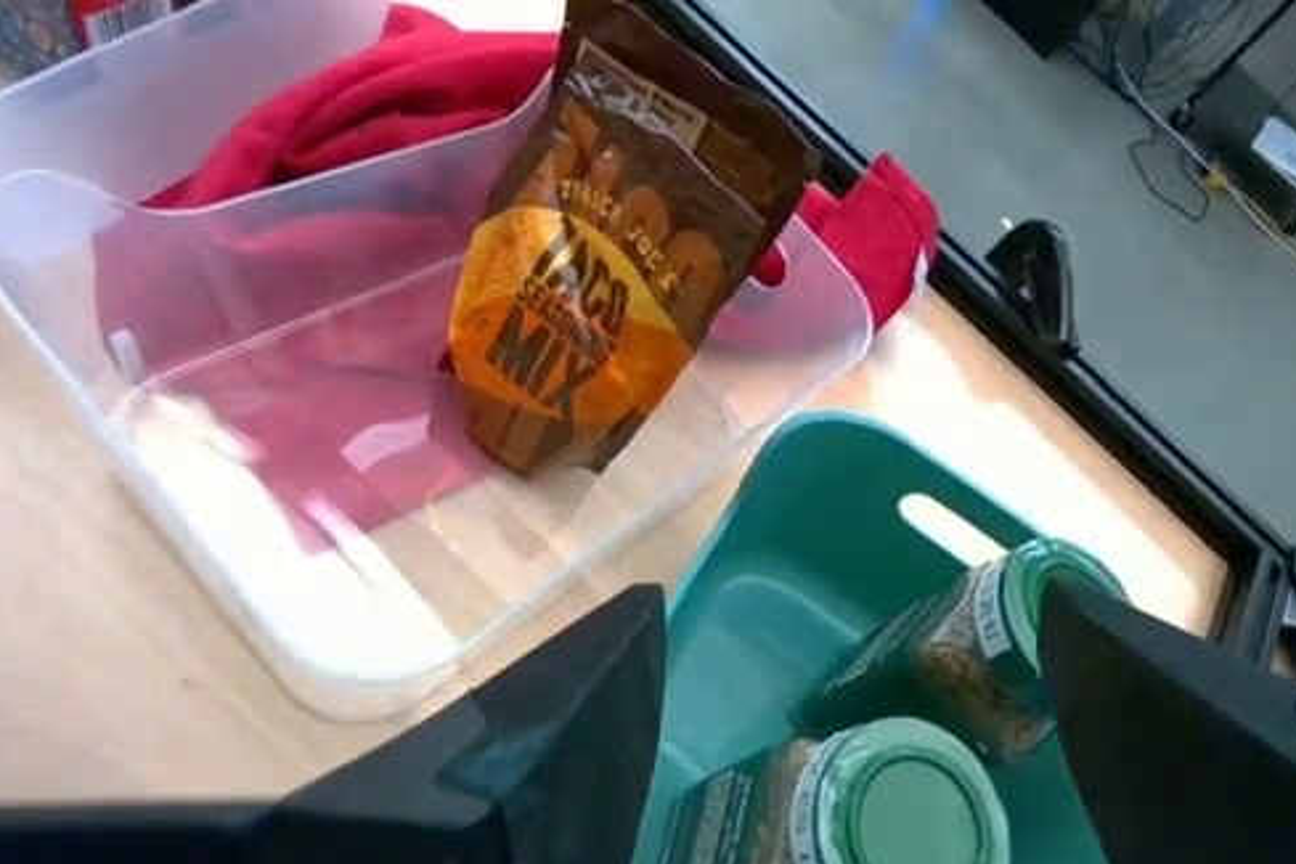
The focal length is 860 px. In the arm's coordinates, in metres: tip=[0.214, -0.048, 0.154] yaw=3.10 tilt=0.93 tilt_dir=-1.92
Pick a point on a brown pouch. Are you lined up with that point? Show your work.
Brown pouch: pixel (594, 253)
Spot straight below the gripper: (586, 807)
Error right in the picture ≈ -0.029 m
Error up in the picture ≈ 0.131 m
Picture right, in the arm's axes = (cos(yaw), sin(yaw)) = (cos(3.10), sin(3.10)) = (-0.999, 0.042)
Picture up, in the arm's axes = (-sin(yaw), cos(yaw)) = (-0.042, -0.999)
Move = error right * picture right + error up * picture up = -0.029 * (-0.999, 0.042) + 0.131 * (-0.042, -0.999) = (0.023, -0.132) m
Goal = tip + move = (0.214, -0.048) + (0.023, -0.132) = (0.237, -0.180) m
Length of the move = sqrt(0.023^2 + (-0.132)^2) = 0.134 m
Lined up (within 0.02 m)? 0.134 >= 0.02, so no
